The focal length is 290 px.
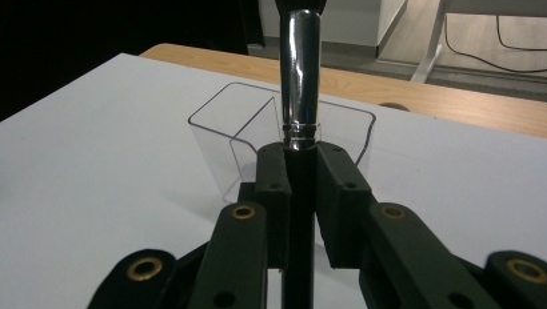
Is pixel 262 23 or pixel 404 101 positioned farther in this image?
pixel 262 23

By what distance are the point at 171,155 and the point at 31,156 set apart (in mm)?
208

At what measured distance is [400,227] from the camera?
6.5 cm

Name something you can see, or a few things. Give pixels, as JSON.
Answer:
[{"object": "clear organizer", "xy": [243, 137]}]

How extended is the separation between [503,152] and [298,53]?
0.295 metres

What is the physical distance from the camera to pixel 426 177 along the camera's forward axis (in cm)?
27.7

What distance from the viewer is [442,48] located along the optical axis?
176.1cm

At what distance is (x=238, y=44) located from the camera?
4.668 feet

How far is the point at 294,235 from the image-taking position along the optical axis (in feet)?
0.315

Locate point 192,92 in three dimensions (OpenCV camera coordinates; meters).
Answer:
(-0.124, -0.096, 0.446)

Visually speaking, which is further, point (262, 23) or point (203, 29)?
point (262, 23)

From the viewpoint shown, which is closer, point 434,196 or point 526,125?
point 434,196

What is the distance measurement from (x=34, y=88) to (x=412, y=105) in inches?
40.87

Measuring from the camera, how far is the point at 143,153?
0.359m

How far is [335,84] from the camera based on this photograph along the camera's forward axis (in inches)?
17.46

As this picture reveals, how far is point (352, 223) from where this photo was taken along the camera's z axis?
0.075m

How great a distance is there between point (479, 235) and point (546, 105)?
24.5 centimetres

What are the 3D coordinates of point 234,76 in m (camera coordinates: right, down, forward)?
(-0.063, -0.125, 0.464)
